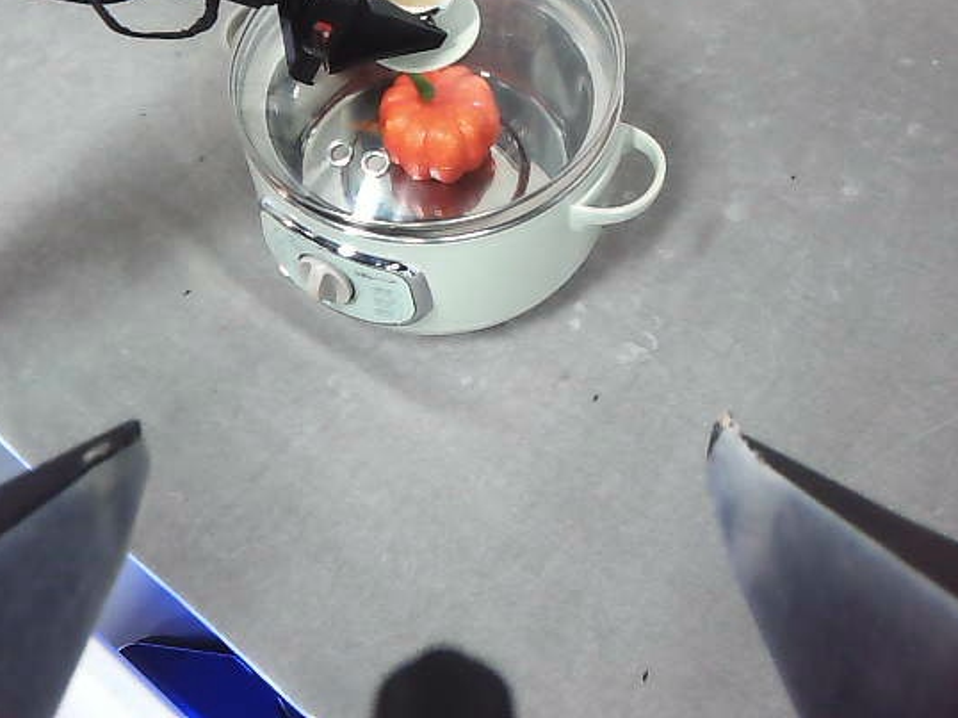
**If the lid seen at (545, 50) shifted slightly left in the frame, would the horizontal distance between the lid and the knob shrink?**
yes

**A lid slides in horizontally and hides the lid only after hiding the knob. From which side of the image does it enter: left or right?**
left

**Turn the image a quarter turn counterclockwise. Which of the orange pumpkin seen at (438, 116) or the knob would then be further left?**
the orange pumpkin

